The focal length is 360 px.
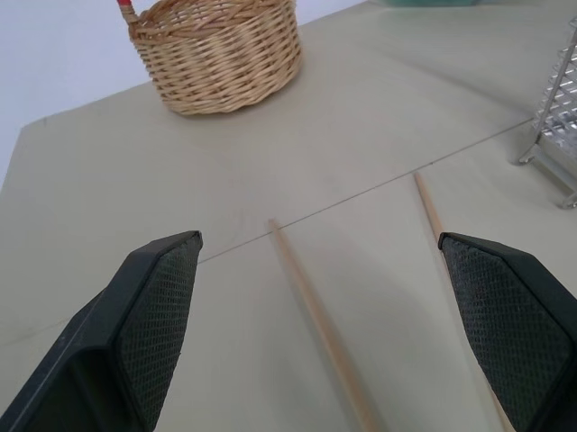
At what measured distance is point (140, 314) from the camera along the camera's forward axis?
64 mm

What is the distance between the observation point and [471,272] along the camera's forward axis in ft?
0.28

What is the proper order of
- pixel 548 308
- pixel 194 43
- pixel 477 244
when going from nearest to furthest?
pixel 548 308, pixel 477 244, pixel 194 43

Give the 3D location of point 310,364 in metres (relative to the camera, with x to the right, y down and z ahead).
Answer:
(0.013, 0.084, 0.201)

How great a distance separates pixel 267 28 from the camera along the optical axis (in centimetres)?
40.2

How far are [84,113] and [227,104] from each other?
0.820 ft

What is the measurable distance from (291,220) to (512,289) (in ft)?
0.74

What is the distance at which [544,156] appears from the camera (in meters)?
0.26

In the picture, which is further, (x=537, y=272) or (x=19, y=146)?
(x=19, y=146)

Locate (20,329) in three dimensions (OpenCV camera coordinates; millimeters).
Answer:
(-206, 87, 273)

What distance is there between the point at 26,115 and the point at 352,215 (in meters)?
0.61

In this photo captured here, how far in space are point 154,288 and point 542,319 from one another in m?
0.07

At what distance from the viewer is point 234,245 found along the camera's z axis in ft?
0.93

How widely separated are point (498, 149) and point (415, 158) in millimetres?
67

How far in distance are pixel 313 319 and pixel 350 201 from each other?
0.11 m

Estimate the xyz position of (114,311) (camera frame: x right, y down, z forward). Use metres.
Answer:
(-0.030, 0.016, 0.061)

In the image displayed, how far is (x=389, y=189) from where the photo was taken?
11.44 inches

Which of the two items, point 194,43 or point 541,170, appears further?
point 194,43

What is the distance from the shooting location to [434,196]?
0.903ft

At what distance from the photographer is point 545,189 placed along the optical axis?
0.846 ft

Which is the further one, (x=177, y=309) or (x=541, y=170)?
(x=541, y=170)

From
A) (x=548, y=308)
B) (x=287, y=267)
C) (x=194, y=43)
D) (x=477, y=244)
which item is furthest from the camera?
(x=194, y=43)

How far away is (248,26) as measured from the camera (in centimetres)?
38.9
